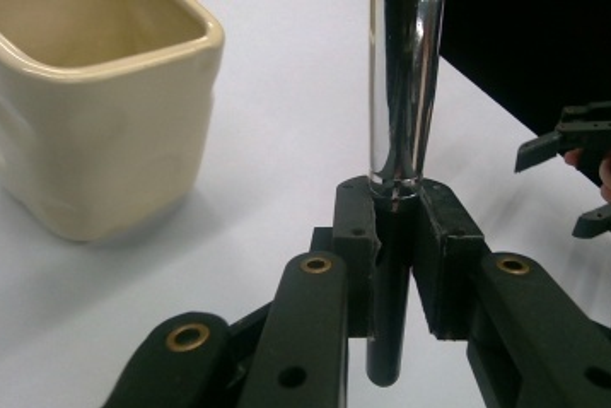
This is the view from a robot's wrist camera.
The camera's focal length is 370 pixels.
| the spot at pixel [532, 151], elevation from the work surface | 7.4 centimetres |
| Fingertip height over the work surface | 12.0 centimetres |
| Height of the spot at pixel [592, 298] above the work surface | 0.0 centimetres |
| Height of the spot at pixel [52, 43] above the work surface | 6.3 centimetres |
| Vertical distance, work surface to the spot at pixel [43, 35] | 6.8 centimetres |
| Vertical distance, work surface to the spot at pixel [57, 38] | 6.6 centimetres |
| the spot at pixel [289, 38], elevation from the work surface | 0.0 centimetres |
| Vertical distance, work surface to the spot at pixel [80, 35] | 6.6 centimetres |
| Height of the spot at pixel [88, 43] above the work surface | 6.2 centimetres |
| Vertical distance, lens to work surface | 20.0 centimetres |
